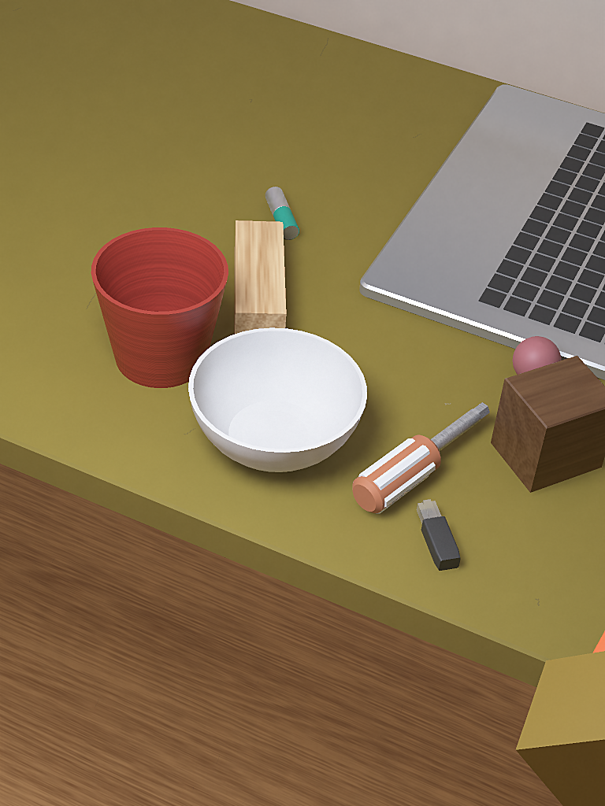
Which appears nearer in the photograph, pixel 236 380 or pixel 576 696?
pixel 576 696

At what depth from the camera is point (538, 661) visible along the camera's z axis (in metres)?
0.85

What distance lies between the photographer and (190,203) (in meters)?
1.14

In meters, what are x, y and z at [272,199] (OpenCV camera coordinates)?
(-0.023, -0.157, 1.125)

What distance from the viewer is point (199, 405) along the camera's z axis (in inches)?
36.85

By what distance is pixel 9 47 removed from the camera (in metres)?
1.28

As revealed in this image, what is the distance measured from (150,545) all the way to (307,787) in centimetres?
39.2

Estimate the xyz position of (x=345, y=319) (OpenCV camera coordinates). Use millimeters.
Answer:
(31, -60, 1049)

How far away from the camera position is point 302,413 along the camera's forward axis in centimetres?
97.2

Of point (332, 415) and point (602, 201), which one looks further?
point (602, 201)

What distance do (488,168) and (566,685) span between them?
0.63 m

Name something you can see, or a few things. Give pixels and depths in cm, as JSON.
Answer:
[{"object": "ball", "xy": [535, 354], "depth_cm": 99.0}, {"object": "battery", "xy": [282, 212], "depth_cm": 111.2}]

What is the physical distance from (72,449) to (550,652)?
0.33 meters

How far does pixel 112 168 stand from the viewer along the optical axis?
1.16 meters

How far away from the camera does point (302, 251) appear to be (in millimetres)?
1102

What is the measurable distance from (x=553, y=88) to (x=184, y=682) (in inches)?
31.40

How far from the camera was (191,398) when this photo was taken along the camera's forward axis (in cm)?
91.6

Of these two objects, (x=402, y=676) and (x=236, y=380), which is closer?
(x=236, y=380)
